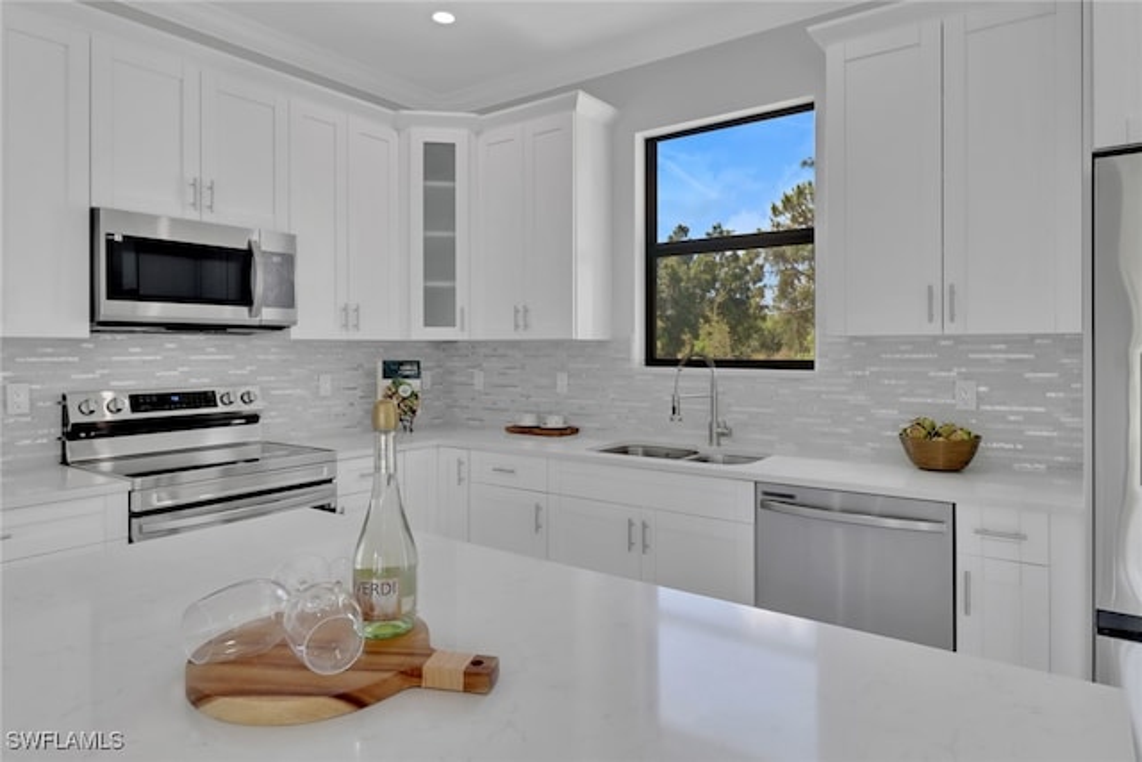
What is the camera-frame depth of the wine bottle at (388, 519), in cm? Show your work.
Opposite edges: (385, 399), (383, 640)
True span across the view ≈ 33.2 cm
Apparent span = √((385 − 383)² + (640 − 399)²) = 241 px
Focal length ≈ 730 px
Depth = focal length × true span ÷ apparent span = 730 × 33.2 ÷ 241 = 100.6 cm
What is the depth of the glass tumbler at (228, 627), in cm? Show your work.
Opposite edges: (180, 632), (285, 608)
True span across the view ≈ 14.0 cm
Apparent span = √((285 − 180)² + (632 − 608)²) = 108 px
Depth = focal length × true span ÷ apparent span = 730 × 14.0 ÷ 108 = 94.6 cm
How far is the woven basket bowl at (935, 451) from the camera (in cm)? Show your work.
Opposite edges: (901, 444), (979, 445)
True span across the view ≈ 28.1 cm
Apparent span = √((979 − 901)² + (445 − 444)²) = 78 px
Depth = focal length × true span ÷ apparent span = 730 × 28.1 ÷ 78 = 263.0 cm
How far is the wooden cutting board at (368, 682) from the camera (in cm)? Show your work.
Opposite edges: (187, 700), (495, 657)
True span across the view ≈ 37.1 cm
Apparent span = √((495 − 187)² + (700 − 657)²) = 311 px
Depth = focal length × true span ÷ apparent span = 730 × 37.1 ÷ 311 = 87.1 cm
